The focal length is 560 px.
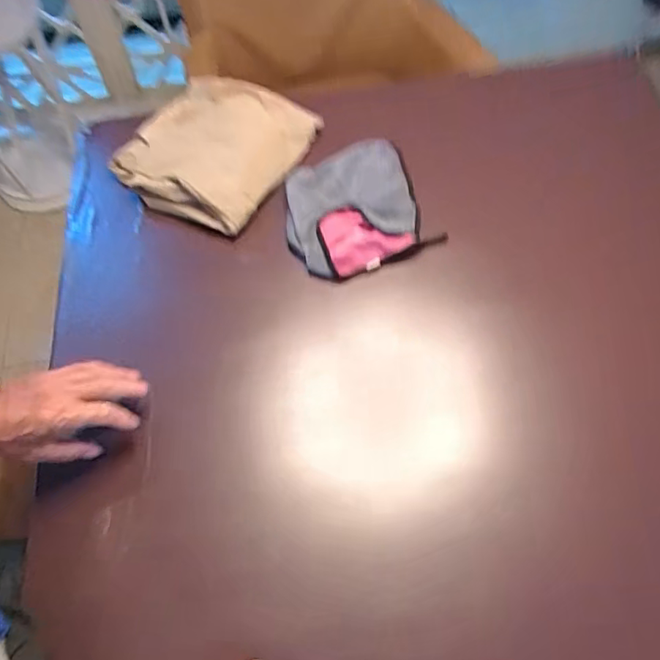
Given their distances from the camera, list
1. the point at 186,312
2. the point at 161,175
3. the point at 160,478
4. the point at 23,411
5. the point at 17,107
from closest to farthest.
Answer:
1. the point at 23,411
2. the point at 160,478
3. the point at 186,312
4. the point at 161,175
5. the point at 17,107

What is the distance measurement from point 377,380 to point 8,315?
169.6cm

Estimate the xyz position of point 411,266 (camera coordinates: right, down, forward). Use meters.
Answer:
(0.110, -0.086, 0.766)

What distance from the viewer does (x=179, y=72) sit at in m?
1.985

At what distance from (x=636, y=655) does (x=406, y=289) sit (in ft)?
1.548

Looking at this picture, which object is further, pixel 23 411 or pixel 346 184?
pixel 346 184

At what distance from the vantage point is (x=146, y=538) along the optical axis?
2.107 feet

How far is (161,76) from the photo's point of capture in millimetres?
2013

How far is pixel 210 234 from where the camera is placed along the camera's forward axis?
31.79 inches

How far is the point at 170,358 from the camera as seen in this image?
27.36 inches

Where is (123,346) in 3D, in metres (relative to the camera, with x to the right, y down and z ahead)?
(-0.262, 0.021, 0.708)

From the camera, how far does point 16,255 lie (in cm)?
193.0

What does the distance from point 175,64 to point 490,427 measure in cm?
182.7

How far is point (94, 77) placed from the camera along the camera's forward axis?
2.080 meters

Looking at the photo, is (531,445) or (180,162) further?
(180,162)

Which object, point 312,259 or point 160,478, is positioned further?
point 312,259

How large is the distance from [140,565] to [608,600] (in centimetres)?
51.6

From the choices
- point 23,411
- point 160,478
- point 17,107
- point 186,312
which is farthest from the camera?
point 17,107

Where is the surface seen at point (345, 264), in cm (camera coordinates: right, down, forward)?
(2.1, -8.8, 75.4)

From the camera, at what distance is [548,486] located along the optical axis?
65.8 cm

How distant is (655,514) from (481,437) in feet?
0.659

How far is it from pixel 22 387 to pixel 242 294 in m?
0.291

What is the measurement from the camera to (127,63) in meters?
2.013
